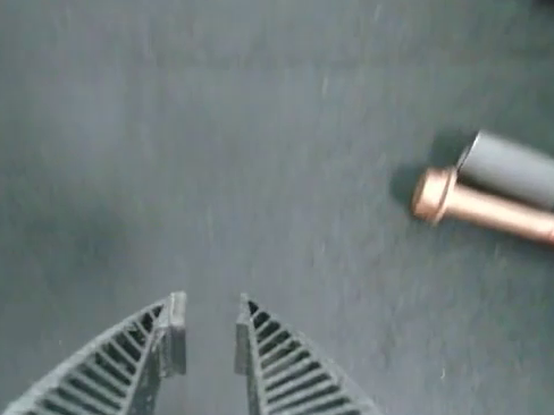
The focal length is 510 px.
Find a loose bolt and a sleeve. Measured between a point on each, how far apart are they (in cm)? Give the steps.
Loose bolt: at (501, 216), depth: about 18.2 cm
Sleeve: at (518, 168), depth: about 18.2 cm
Gap in the image plane: about 1.8 cm
Depth gap = 18.2 - 18.2 = 0.0 cm
Distance = sqrt(gap in the image plane^2 + depth gap^2) = sqrt(1.8^2 + 0.0^2) = 1.8 cm
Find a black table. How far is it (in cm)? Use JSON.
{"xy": [31, 126], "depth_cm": 22.4}
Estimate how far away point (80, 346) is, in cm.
20.8
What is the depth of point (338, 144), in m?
0.202
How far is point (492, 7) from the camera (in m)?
0.200
